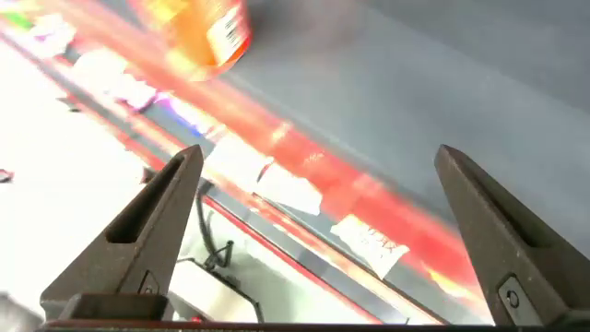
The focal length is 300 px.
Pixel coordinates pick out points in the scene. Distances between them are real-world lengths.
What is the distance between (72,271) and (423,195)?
0.20 meters

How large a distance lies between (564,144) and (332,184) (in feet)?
0.58

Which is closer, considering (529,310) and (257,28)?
(529,310)

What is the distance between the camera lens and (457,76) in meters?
0.25

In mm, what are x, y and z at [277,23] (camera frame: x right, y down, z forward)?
(-16, -128, 269)

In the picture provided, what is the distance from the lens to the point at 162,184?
9.9 centimetres

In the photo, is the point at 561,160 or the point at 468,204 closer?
the point at 468,204

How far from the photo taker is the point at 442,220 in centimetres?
20.3

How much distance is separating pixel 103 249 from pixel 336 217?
0.555ft

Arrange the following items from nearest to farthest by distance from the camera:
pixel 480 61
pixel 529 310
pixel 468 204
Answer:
pixel 529 310 < pixel 468 204 < pixel 480 61

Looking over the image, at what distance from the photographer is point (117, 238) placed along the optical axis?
0.08 m

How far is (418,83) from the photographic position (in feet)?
0.81

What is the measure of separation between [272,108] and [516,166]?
0.18 meters

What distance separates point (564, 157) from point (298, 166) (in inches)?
7.67

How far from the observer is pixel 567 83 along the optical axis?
0.25m

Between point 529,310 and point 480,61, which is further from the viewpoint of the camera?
point 480,61

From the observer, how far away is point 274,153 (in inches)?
9.33

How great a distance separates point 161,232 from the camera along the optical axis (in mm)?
88

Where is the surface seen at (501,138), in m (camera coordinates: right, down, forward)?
(0.155, -0.022, 0.228)

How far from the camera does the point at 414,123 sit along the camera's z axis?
231 mm

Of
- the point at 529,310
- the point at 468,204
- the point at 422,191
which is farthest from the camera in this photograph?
the point at 422,191

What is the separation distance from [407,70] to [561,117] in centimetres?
12.2

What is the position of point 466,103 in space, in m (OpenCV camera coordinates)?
(0.135, -0.050, 0.239)
